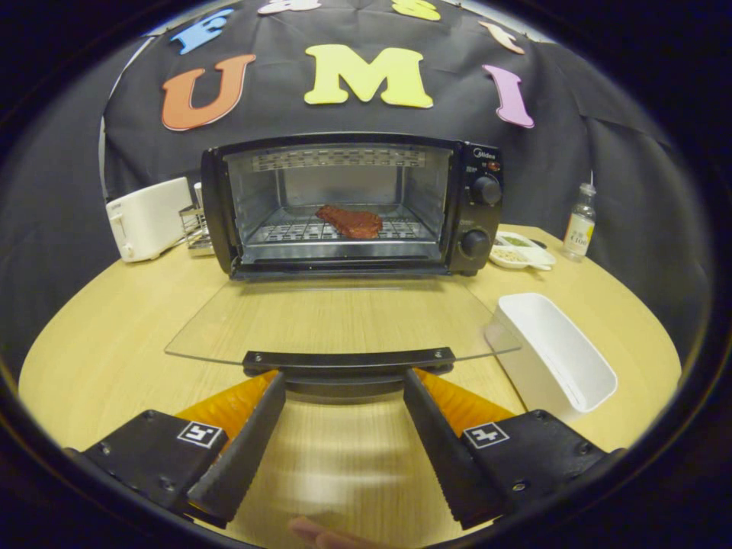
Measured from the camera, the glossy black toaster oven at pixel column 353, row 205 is forty-seven centimetres away.
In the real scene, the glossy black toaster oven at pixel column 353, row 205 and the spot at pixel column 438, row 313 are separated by thirty-one centimetres, point to point.
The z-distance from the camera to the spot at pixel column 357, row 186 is forty-six centimetres.
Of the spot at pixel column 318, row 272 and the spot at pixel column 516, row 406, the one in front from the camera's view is the spot at pixel column 516, row 406.
